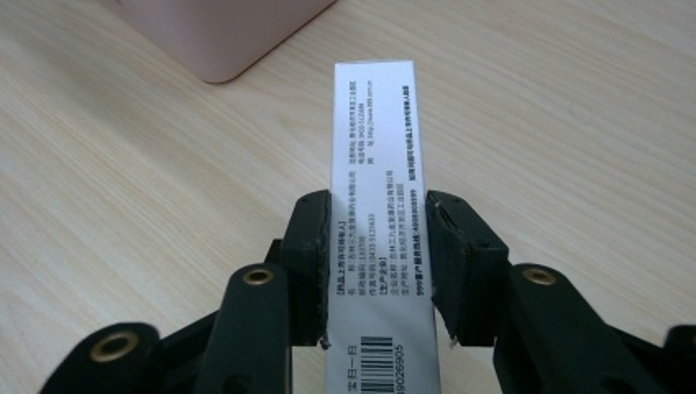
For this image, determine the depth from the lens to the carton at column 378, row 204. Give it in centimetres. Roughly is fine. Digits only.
10

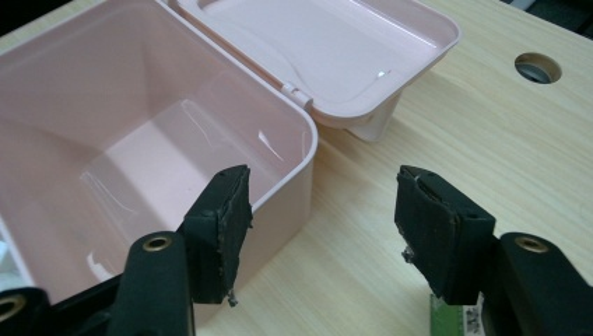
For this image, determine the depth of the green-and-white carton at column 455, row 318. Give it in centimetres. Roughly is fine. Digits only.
20

